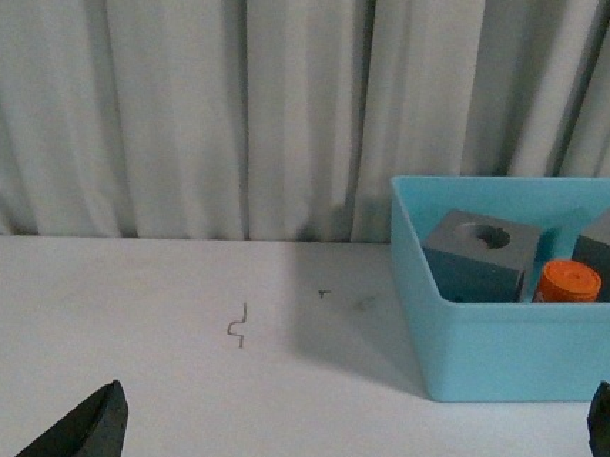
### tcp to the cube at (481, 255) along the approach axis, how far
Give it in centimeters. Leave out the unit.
35.4

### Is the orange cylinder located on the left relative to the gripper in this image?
Nope.

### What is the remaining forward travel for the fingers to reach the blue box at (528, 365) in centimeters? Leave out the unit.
26.0

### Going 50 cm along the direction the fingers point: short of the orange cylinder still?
Nope.

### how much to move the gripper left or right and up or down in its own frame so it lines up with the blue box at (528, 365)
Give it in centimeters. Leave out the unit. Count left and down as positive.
(-16.9, 20.9)

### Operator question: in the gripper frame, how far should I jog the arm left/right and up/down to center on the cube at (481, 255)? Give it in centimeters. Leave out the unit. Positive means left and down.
(-15.3, 16.5)

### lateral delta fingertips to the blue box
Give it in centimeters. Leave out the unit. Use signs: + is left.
-16.9

